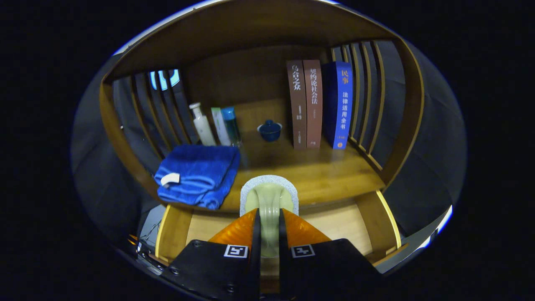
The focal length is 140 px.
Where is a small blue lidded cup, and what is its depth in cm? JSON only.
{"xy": [270, 130], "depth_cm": 41.3}
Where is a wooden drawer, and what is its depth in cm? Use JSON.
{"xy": [171, 233], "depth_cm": 22.4}
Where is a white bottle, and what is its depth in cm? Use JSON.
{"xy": [201, 125], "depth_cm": 39.8}
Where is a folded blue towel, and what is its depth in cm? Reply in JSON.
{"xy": [196, 173], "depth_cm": 25.7}
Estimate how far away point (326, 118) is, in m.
0.372
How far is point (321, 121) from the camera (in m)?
0.335
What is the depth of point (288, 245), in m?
0.070
